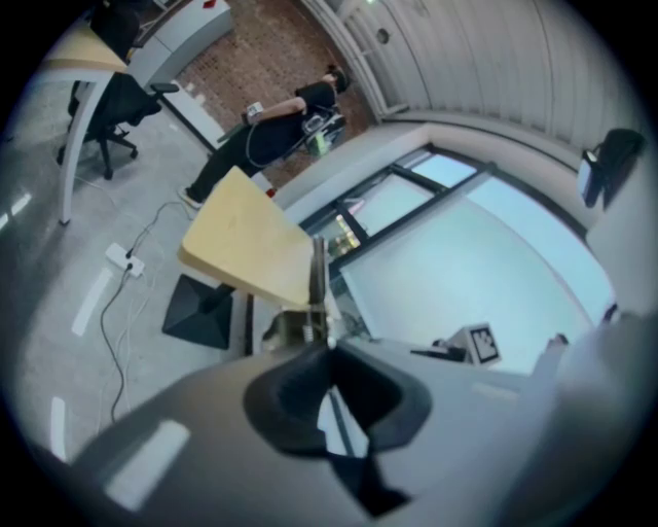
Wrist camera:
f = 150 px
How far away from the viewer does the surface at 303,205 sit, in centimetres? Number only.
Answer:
147.5
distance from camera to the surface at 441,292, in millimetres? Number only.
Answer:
761
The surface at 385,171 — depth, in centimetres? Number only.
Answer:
144.8
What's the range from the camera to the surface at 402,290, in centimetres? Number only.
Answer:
89.7
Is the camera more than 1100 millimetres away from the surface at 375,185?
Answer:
yes
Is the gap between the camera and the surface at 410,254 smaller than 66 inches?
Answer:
yes
